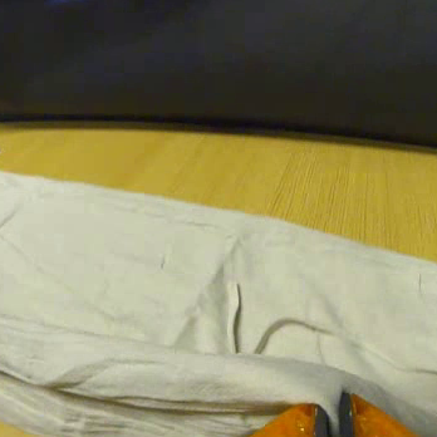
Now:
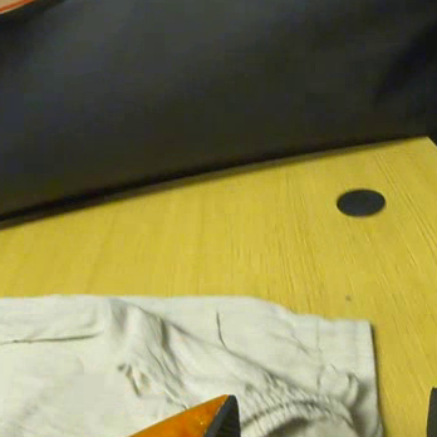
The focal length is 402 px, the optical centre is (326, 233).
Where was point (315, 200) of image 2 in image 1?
out of view
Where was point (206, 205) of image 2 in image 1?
[388, 171]
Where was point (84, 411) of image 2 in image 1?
[277, 329]
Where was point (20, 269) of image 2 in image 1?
[180, 177]
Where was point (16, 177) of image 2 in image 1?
[202, 89]
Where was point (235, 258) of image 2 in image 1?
[422, 225]
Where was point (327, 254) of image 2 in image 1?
out of view
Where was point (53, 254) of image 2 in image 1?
[222, 173]
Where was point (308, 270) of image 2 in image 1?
out of view
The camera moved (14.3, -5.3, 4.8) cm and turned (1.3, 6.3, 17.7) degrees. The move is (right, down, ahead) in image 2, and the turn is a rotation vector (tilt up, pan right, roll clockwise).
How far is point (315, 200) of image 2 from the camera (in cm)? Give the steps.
In image 1: out of view, so can't triangulate
Depth ≈ 46.8 cm
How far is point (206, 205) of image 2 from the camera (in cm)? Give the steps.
In image 1: (388, 171)
Lens distortion: too large to triangulate
Depth ≈ 48.0 cm
